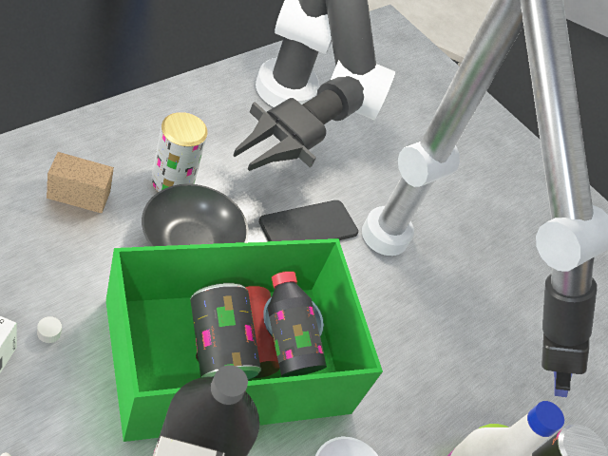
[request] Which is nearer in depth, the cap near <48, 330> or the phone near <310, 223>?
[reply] the cap
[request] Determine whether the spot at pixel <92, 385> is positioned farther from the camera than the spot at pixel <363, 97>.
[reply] nope
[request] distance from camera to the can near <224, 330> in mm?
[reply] approximately 960 mm
